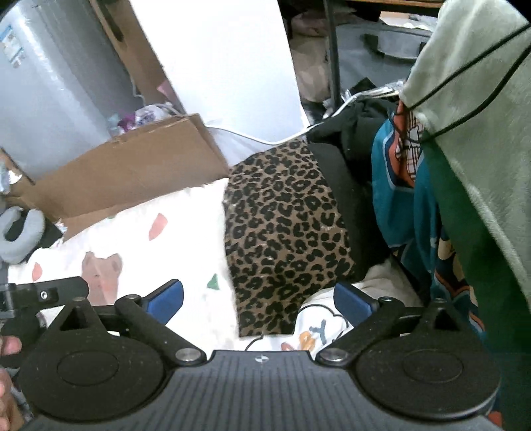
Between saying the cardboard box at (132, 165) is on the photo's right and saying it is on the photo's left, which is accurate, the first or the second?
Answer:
the second
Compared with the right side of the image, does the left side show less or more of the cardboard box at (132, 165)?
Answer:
more
